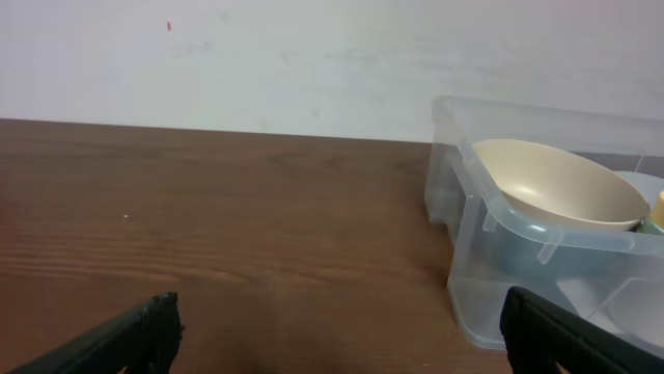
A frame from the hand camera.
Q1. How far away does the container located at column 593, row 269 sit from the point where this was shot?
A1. 8.5 inches.

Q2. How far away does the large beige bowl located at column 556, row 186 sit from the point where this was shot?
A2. 15.6 inches.

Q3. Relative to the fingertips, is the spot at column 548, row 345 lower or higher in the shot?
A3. Lower.

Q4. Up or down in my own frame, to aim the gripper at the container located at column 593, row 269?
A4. Down.

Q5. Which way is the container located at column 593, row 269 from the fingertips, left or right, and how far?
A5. 6.6 inches right.

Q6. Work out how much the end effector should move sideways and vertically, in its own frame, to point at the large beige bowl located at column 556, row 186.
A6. 10.4 inches right, then 4.0 inches down.

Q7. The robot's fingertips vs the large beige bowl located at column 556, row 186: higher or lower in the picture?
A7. Lower.

